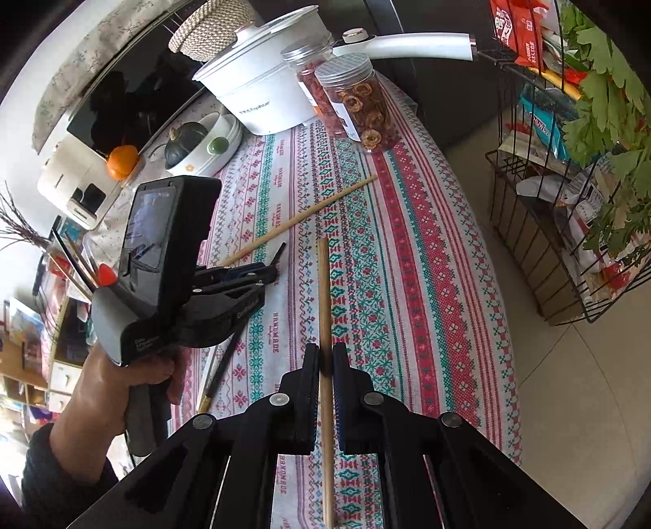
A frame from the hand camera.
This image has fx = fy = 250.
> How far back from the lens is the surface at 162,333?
About 11.5 centimetres.
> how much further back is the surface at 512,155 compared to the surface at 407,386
Estimated 6.7 centimetres.
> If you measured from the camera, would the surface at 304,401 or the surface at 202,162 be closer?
The surface at 304,401 is closest.
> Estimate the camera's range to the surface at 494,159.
30.4 centimetres from the camera.
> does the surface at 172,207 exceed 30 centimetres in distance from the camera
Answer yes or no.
no
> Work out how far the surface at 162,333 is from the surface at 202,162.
Somewhere around 37.4 centimetres.
